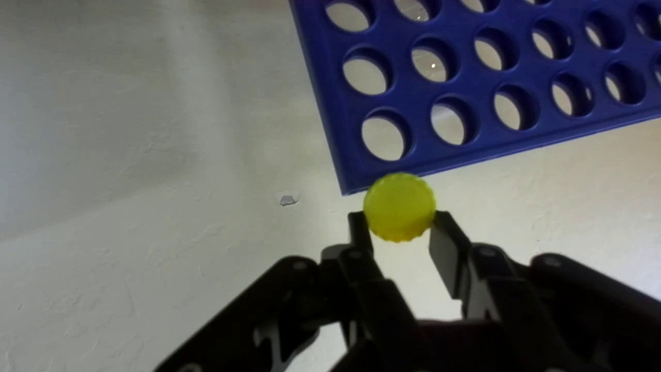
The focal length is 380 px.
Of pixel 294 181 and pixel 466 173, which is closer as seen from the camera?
pixel 294 181

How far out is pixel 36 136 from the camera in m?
0.271

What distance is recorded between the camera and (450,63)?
188 mm

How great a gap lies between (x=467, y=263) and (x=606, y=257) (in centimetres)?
36.9

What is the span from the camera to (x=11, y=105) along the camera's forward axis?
0.270 meters

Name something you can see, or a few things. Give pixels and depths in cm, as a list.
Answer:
- blue gameboard (357, 170): 16.2 cm
- yellow chip (400, 206): 16.5 cm

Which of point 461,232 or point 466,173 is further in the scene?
point 466,173

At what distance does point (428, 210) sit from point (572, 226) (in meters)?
0.311

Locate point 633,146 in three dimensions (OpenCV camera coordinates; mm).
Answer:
(349, -48, 441)

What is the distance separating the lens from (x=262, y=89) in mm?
325

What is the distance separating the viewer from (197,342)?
8.7 centimetres

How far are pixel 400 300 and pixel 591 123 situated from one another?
164mm

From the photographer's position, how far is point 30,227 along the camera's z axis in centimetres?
26.1

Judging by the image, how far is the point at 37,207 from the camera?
0.867 feet

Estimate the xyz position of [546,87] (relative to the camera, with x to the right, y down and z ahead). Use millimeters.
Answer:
(109, -51, 193)

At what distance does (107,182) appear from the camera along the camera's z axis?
27.9 cm

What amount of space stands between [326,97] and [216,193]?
0.168 meters
